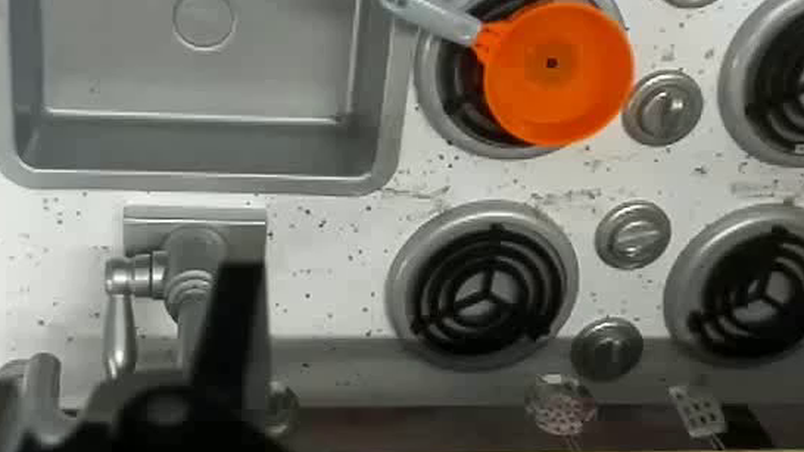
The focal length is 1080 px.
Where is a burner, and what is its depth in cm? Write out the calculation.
Location: (483, 271)
Opposite edges: (390, 316), (571, 256)
Span in pixels = sqrt((571 - 390)**2 + (316 - 256)**2) = 191 px
True span ~ 13.0 cm
Distance = focal length * true span / span in pixels = 1080 * 13.0 / 191 = 73.5 cm
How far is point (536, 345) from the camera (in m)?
0.760
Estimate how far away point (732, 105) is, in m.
0.698
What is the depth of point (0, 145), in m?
0.648
